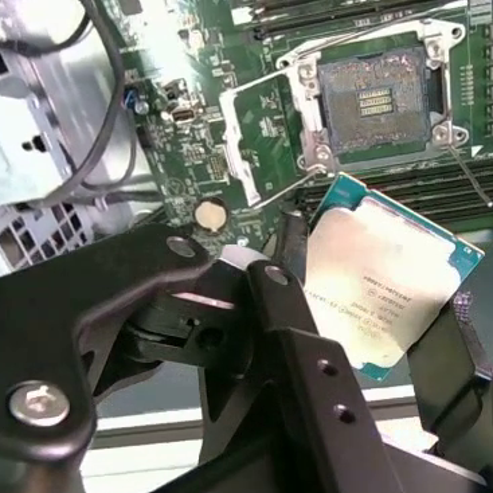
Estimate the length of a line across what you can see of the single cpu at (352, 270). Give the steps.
True size ≈ 4.3 cm
Edges: (307, 243), (434, 319)
Size in pixels = √((434 − 307)² + (319 − 243)²) = 148 px
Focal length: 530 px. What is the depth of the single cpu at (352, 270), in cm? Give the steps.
Depth = focal length × true size ÷ size in pixels = 530 × 4.3 ÷ 148 = 15.4 cm
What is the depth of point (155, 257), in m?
0.097
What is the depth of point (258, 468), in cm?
7.2
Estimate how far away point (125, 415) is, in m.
0.246
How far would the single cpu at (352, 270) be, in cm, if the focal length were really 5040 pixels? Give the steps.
Depth = focal length × true size ÷ size in pixels = 5040 × 4.3 ÷ 148 = 146.4 cm
